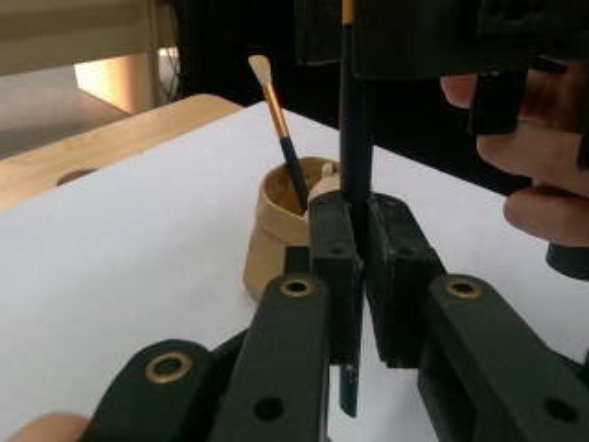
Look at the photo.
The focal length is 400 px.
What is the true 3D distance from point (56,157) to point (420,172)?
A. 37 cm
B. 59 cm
A.
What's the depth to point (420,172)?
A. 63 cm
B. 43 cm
B.
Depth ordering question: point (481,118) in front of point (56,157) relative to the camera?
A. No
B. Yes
B.
